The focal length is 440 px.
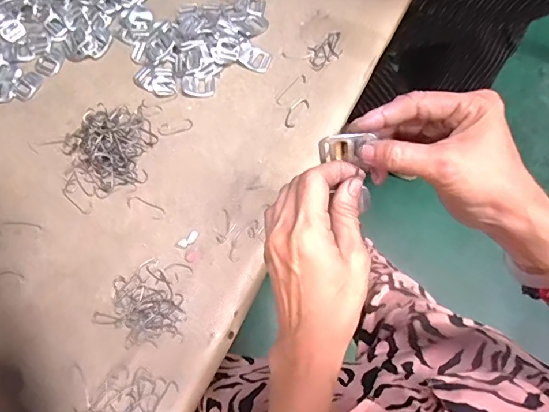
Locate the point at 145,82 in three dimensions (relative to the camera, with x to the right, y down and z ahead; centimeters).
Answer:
(-15.5, -14.9, 52.8)

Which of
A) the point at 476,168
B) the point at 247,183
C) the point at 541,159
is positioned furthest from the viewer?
the point at 541,159

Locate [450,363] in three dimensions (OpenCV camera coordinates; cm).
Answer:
(19.3, 17.3, 49.5)

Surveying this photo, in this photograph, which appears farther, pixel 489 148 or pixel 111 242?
pixel 111 242

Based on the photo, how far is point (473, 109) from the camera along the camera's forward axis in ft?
0.901

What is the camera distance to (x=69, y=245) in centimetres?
46.3

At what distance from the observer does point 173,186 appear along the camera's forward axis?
1.595 feet

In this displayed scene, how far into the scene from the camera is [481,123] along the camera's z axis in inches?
10.78

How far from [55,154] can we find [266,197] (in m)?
0.249

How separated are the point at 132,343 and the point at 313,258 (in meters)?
0.248

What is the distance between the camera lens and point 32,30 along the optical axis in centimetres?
55.7

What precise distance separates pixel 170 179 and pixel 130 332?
0.548 feet

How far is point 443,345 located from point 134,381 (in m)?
0.350

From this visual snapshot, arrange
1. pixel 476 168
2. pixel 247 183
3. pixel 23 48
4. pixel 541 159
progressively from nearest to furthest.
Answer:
pixel 476 168, pixel 247 183, pixel 23 48, pixel 541 159

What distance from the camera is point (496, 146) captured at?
0.903ft

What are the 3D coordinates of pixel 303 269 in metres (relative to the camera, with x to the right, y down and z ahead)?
(0.017, 0.039, 0.271)

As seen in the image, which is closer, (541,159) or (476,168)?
(476,168)

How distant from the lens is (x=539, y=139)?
1453mm

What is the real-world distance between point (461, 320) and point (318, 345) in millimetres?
416

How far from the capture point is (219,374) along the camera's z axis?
2.158 feet

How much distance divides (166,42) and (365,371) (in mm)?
458

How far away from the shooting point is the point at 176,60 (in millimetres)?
533

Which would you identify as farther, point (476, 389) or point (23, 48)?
point (23, 48)
